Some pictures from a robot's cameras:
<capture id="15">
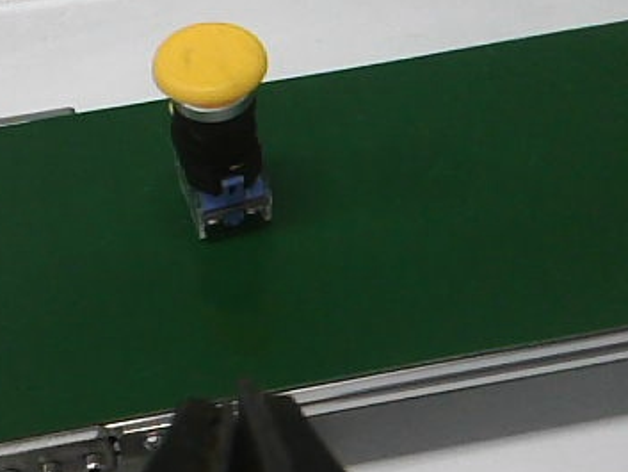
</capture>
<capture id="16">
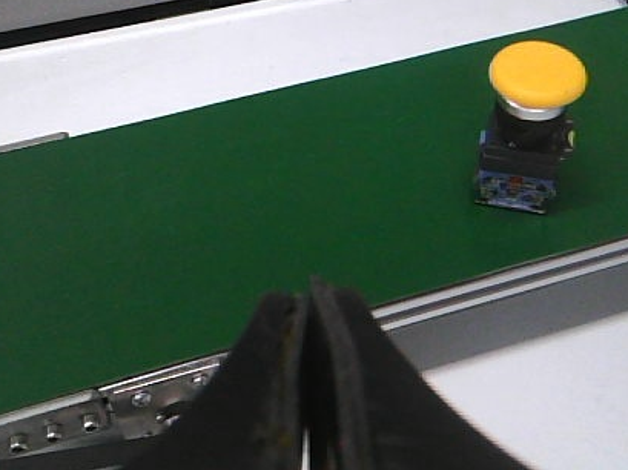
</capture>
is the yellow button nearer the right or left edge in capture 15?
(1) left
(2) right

1

